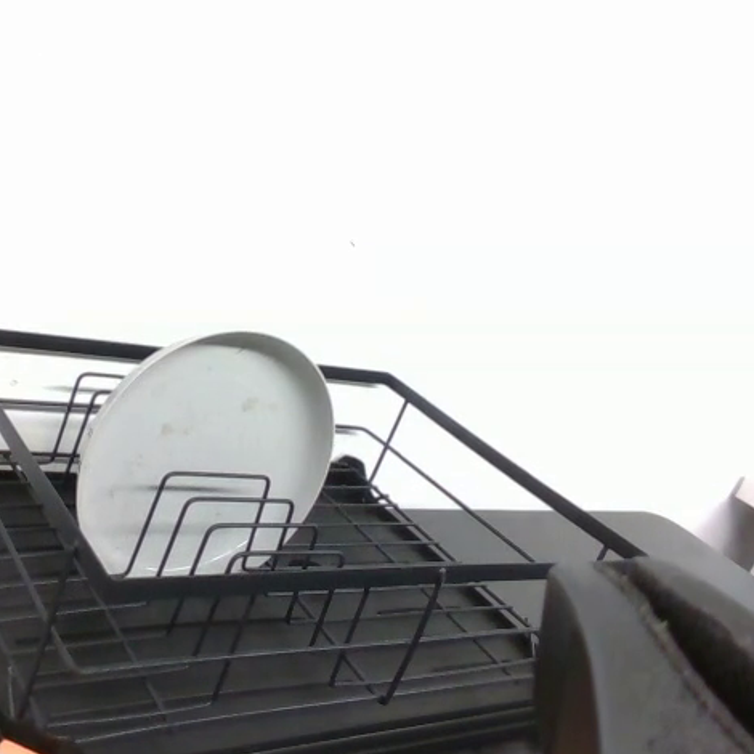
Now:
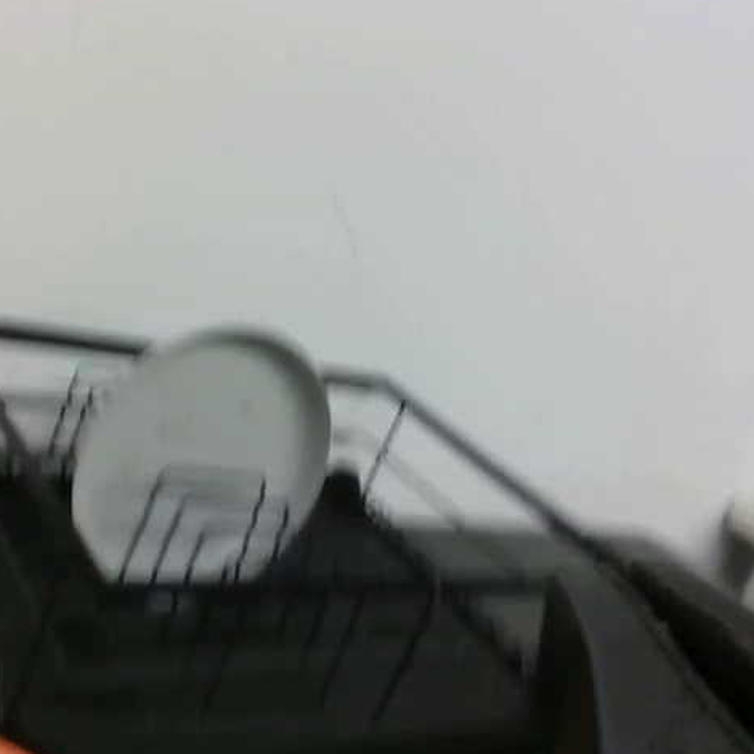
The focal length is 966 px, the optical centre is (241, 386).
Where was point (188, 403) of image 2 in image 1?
[188, 402]
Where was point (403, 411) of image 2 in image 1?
[407, 407]
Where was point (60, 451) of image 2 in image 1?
[63, 457]
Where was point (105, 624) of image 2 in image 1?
[112, 623]
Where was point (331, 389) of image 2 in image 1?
[333, 386]
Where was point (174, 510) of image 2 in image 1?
[178, 509]
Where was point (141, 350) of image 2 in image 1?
[143, 355]
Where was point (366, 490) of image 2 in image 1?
[371, 481]
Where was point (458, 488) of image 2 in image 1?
[463, 476]
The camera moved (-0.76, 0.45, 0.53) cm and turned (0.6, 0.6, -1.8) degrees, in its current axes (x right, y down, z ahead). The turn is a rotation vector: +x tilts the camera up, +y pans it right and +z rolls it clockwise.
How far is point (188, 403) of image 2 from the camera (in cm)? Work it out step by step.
Same point in image 1: (188, 402)
Lens distortion: small
Without the rotation = (188, 402) rotated by (-0.6, -0.6, 1.8) degrees = (177, 410)
Disparity in x = 177 − 188 = -11 px
Pixels from centre = 177 − 241 = -64 px
Depth = (focal length × move right − pixels from centre × move ahead) / disparity = (966 × (-0.76) − (-64) × 0.53) / (-11) = (-734.16 − (-33.92)) / (-11) = -700.24 / (-11) = 63.7 cm
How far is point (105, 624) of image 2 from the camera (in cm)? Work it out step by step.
Same point in image 1: (112, 623)
Lens distortion: small
Without the rotation = (112, 623) rotated by (-0.6, -0.6, 1.8) degrees = (94, 630)
Disparity in x = 94 − 105 = -11 px
Pixels from centre = 94 − 241 = -147 px
Depth = (focal length × move right − pixels from centre × move ahead) / disparity = (966 × (-0.76) − (-147) × 0.53) / (-11) = (-734.16 − (-77.91)) / (-11) = -656.25 / (-11) = 59.7 cm
